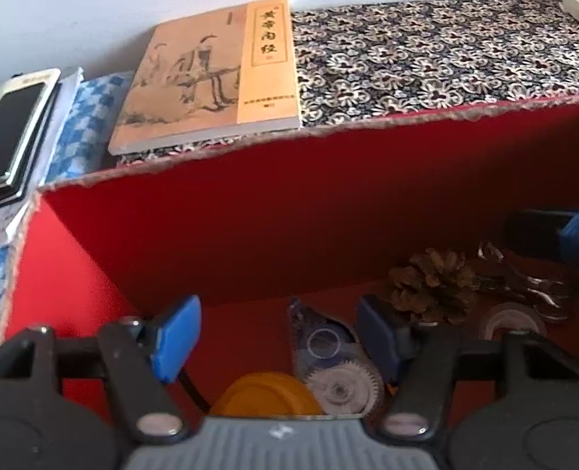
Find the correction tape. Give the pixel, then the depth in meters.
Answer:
(336, 361), 0.215 meters

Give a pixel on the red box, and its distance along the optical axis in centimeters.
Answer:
(328, 192), 18.1 centimeters

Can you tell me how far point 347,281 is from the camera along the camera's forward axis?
0.795 feet

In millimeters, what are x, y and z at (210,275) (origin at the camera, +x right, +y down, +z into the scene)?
(-42, 22, 223)

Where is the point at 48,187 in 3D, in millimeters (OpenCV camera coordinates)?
(-102, -18, 155)

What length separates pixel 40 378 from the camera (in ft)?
0.23

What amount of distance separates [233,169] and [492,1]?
492mm

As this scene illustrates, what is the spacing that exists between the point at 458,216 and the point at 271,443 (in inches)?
6.95

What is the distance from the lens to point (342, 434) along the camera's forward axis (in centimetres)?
6.1

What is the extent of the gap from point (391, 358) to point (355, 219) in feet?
0.35

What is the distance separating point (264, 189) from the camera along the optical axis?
0.17 metres

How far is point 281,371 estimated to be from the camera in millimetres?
223

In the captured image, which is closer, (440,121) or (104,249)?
(440,121)

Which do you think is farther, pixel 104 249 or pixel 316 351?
pixel 316 351

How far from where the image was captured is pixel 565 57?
1.192 ft

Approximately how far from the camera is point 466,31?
0.41m

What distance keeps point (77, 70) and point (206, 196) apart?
1.450ft

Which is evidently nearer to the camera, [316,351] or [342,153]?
[342,153]

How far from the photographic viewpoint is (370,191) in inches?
7.19
